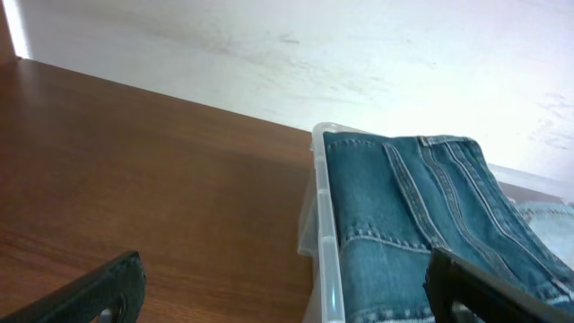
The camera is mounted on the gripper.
The container at 324,248: nearer than 18 centimetres to the end effector's fingertips?
yes
In the direction the gripper is pointing, how far off is the denim at 419,200? Give it in centimetres. No need to be exact. Write numbers in words.
fifteen centimetres
Looking down from my wrist, is the denim at 419,200 off to my left?
no
